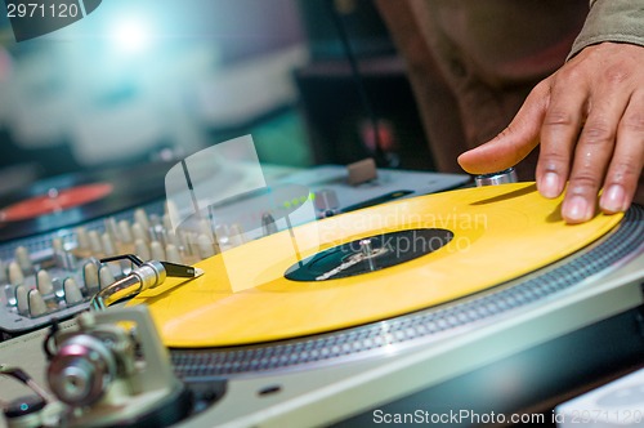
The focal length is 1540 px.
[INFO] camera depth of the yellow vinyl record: 85.3 cm
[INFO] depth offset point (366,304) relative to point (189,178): -26.3 cm
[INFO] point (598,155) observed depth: 97.7 cm
